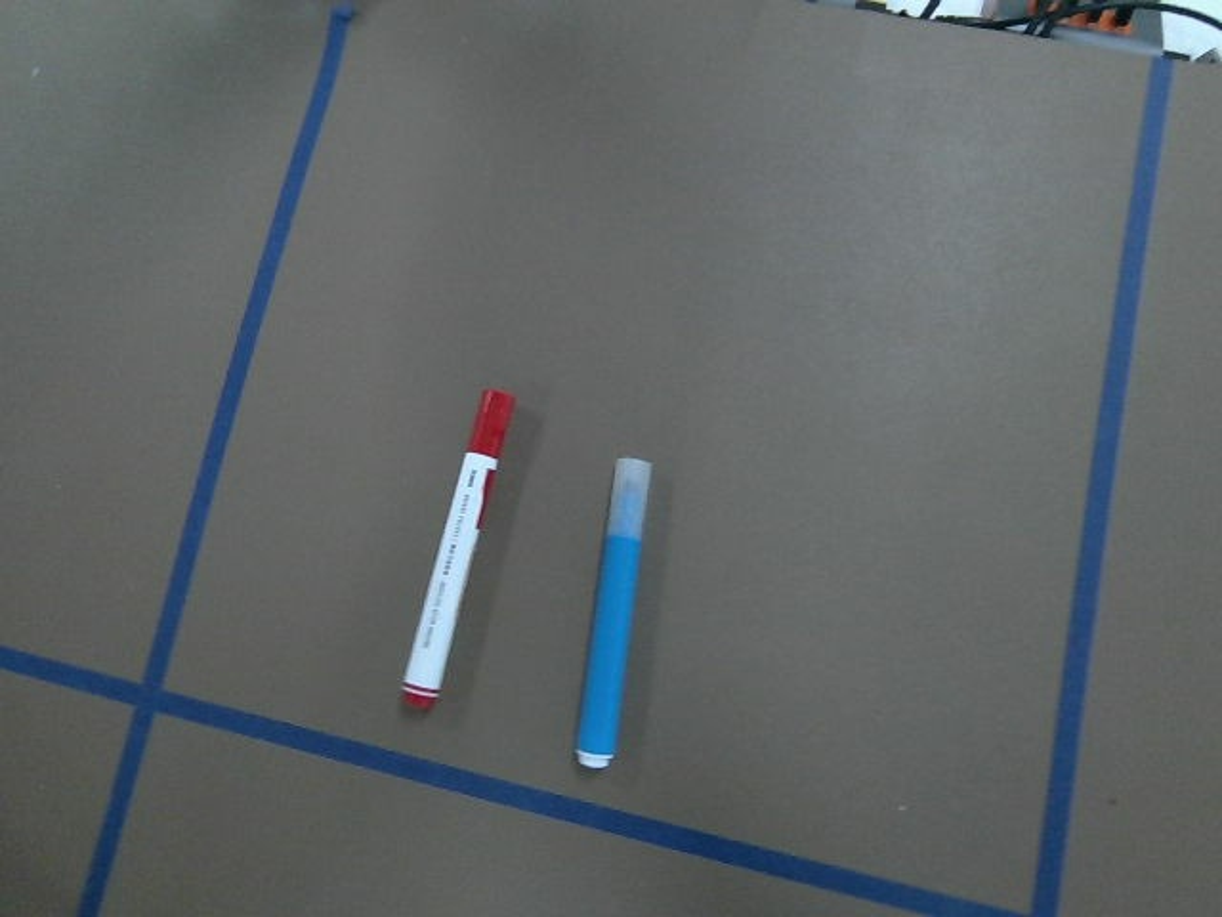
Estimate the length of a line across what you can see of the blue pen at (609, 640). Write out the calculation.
Real size: about 13.3 cm
Edges: (593, 767), (633, 459)
Apparent size = sqrt((633 - 593)^2 + (767 - 459)^2) = 311 px
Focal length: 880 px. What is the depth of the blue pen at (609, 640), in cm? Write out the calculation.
Depth = focal length * real size / apparent size = 880 * 13.3 / 311 = 37.6 cm
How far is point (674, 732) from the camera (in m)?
0.380
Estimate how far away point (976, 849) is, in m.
0.362
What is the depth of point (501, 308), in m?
0.422
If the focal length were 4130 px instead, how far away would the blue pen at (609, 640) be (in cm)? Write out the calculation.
Depth = focal length * real size / apparent size = 4130 * 13.3 / 311 = 176.6 cm
